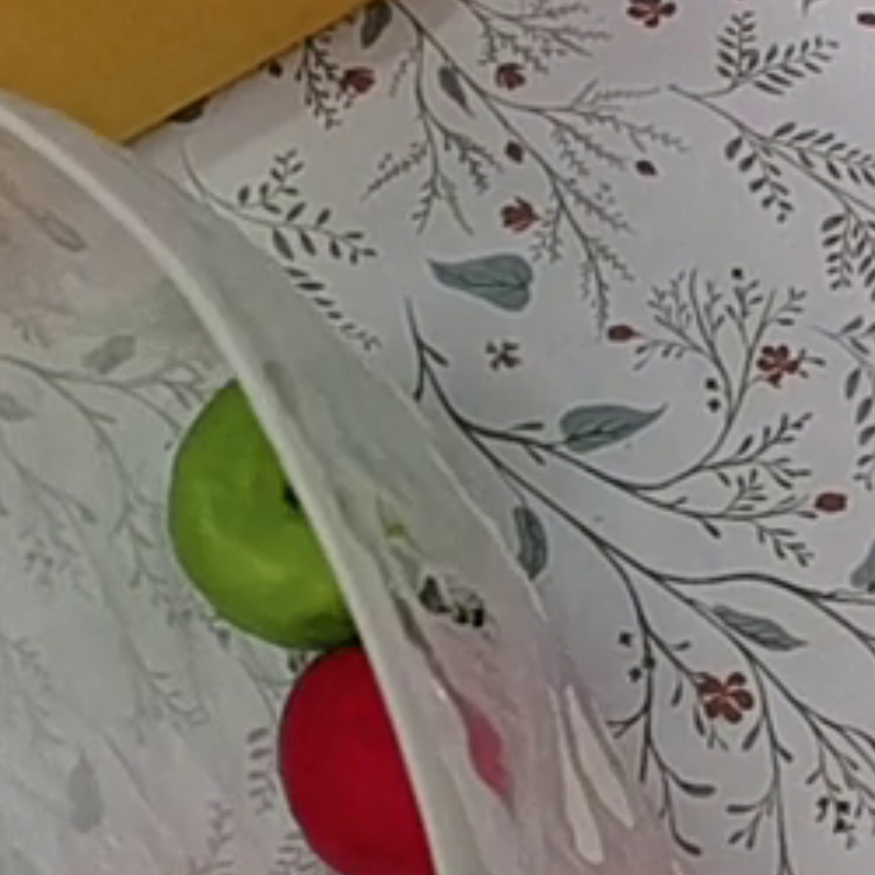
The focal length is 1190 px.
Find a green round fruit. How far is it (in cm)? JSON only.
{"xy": [246, 547], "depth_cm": 29.0}
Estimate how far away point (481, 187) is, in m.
0.392
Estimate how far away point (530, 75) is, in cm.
40.6
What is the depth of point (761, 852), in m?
0.319
